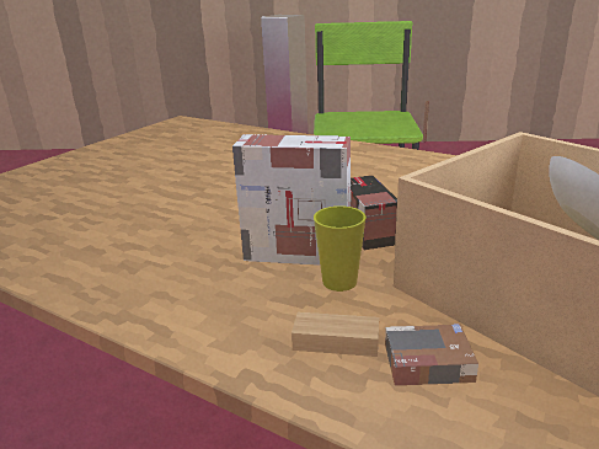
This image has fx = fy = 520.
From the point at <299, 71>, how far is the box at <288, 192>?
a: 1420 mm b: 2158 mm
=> b: 2158 mm
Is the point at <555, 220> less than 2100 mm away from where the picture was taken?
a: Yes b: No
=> a: Yes
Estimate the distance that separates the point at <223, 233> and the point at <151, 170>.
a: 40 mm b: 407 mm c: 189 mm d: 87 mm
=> b: 407 mm
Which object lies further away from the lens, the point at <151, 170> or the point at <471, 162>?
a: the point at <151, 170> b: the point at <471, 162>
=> a: the point at <151, 170>
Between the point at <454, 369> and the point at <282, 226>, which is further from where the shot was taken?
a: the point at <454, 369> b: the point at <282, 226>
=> b: the point at <282, 226>
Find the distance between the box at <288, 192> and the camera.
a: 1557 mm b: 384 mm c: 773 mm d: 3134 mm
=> c: 773 mm
